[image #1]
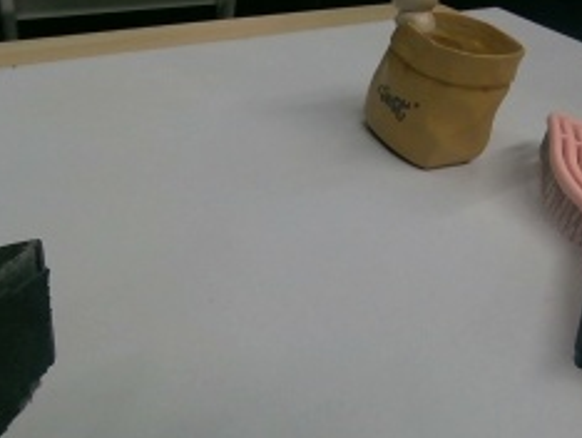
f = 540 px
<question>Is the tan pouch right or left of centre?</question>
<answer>right</answer>
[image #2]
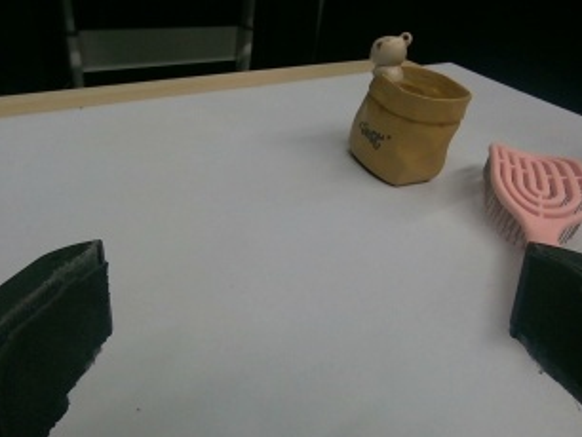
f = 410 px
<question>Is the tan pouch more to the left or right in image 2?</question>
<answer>right</answer>
